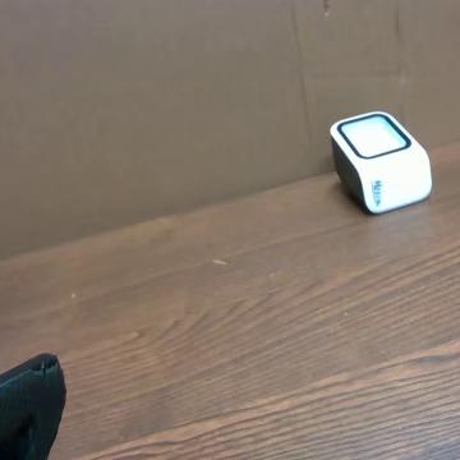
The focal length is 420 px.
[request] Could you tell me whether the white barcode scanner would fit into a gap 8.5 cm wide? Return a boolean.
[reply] false
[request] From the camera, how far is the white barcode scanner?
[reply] 49.1 cm
